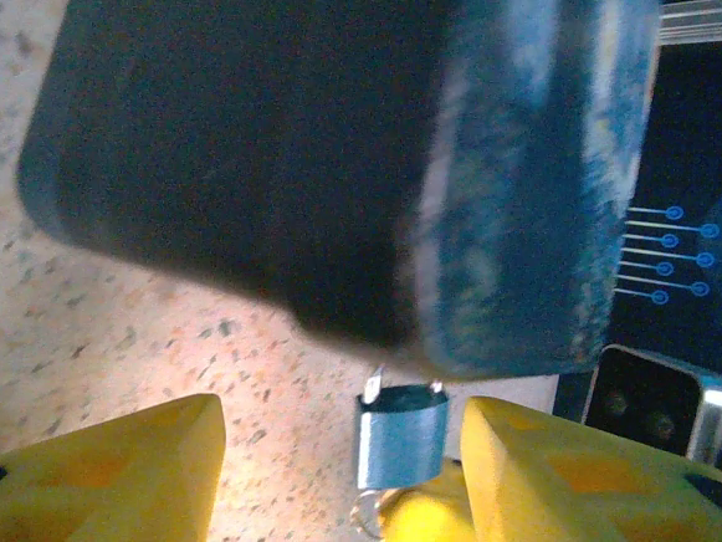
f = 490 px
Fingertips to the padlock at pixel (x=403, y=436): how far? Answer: about 3.7 centimeters
